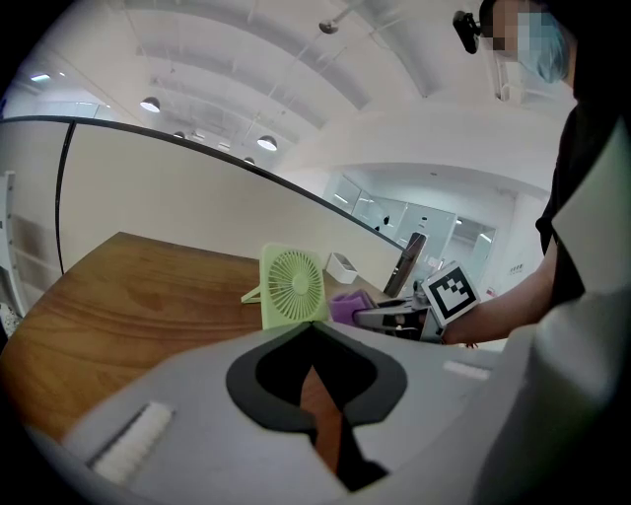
Of the point at <402, 252> and the point at <444, 192>, the one in front from the camera's view is the point at <402, 252>.
Of the point at <346, 170> and the point at <221, 146>, the more remote from the camera is the point at <221, 146>.
As far as I can tell, the point at <284, 194> is 0.454 m from the camera.
